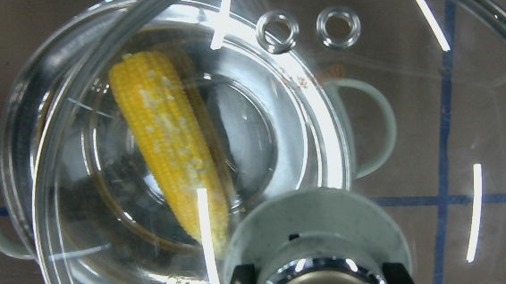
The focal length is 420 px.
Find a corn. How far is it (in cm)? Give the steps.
Location: (146, 83)
Edge pixels: (148, 167), (205, 140)
Size in pixels = sqrt((205 - 148)^2 + (167 - 140)^2) = 63 px
True size: about 4.7 cm
Distance from the camera = focal length * true size / size in pixels = 420 * 4.7 / 63 = 31.3 cm
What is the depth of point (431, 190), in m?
0.421
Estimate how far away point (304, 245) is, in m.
0.137
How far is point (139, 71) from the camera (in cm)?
30.8
